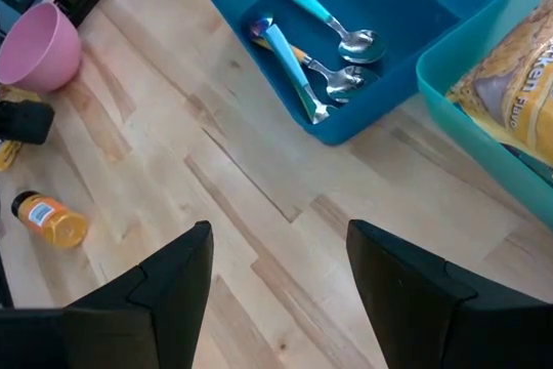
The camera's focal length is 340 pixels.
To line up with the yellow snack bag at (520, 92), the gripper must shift right.
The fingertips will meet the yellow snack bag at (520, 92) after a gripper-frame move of 14.7 cm to the right, 3.6 cm up and 10.8 cm forward.
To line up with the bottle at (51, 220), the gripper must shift left.
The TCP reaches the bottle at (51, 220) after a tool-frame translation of 26.2 cm to the left, 13.1 cm down and 26.8 cm forward.
